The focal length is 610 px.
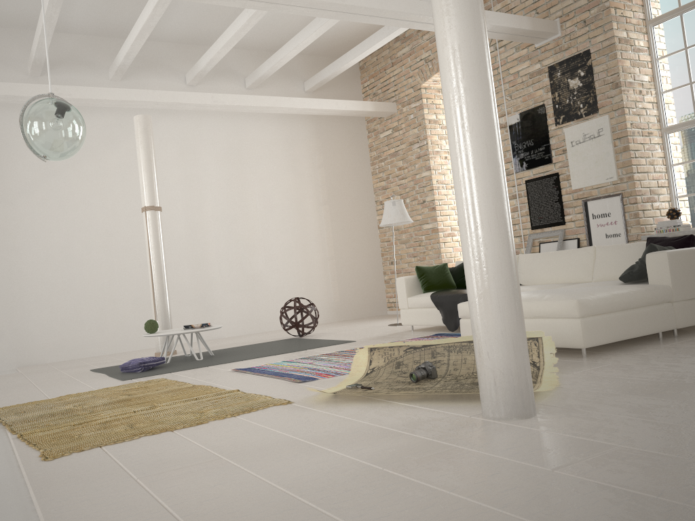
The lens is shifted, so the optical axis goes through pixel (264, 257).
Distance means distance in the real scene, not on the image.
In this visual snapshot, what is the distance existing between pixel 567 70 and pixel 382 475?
7.03 metres

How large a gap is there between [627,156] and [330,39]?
5.14 meters

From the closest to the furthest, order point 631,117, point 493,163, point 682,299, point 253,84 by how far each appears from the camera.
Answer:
point 493,163, point 682,299, point 631,117, point 253,84

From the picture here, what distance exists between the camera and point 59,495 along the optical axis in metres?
2.36

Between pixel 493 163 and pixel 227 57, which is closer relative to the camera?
pixel 493 163

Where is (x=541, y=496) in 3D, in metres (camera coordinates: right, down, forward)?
(0.84, 0.73, 1.83)

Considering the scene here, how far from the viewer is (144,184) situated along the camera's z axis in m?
7.75

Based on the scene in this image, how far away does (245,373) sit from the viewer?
17.2 ft

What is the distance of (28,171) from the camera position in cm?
855

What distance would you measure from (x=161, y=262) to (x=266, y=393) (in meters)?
3.90

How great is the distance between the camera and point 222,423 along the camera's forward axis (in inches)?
131

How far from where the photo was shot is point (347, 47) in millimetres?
10688

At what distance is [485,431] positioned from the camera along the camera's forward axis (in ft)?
8.61

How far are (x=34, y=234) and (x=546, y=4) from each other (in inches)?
294

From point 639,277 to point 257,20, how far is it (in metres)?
5.23

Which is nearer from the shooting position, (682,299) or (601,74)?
(682,299)

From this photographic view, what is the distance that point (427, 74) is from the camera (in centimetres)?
972

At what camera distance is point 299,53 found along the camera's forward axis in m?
10.7

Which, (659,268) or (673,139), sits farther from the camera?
(673,139)

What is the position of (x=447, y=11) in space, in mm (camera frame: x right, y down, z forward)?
(872, -1167, 2875)

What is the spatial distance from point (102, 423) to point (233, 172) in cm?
674

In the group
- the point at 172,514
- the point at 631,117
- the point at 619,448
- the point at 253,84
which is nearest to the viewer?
the point at 172,514

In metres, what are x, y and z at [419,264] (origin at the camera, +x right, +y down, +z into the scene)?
(2.63, 0.12, 10.22)
